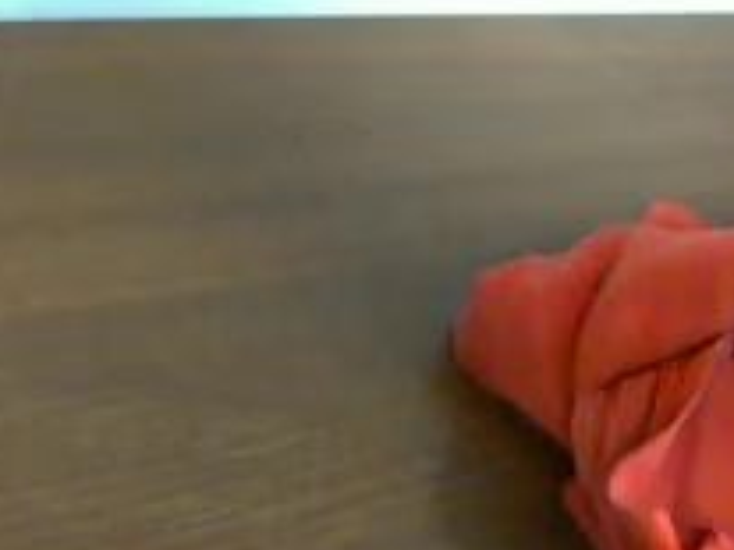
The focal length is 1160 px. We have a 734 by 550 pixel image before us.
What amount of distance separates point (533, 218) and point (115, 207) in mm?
173

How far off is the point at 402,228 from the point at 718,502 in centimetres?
17.2

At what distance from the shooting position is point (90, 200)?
1.323ft

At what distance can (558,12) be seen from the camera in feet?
2.008

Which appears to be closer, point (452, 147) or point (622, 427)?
point (622, 427)

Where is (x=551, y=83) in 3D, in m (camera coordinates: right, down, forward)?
(0.088, -0.090, 0.560)

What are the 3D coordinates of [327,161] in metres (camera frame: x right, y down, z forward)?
(-0.015, -0.044, 0.461)

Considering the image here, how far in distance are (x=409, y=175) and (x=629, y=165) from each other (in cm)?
11.9

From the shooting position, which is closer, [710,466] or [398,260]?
[710,466]

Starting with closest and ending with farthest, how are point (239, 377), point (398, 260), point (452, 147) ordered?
1. point (239, 377)
2. point (398, 260)
3. point (452, 147)

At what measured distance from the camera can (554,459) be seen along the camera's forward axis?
387mm

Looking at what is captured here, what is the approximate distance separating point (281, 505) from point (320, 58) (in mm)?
236

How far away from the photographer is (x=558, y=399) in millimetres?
366

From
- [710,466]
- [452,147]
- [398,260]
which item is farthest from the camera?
[452,147]

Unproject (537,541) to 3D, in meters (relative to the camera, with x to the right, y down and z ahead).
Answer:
(0.054, 0.085, 0.360)

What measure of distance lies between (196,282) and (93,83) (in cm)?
10.6

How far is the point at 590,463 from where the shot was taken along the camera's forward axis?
1.135 feet

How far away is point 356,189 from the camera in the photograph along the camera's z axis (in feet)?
1.495

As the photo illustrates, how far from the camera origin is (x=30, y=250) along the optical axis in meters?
0.378

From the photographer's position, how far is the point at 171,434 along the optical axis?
1.129 feet

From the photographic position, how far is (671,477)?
328mm

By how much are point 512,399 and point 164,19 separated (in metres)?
0.224
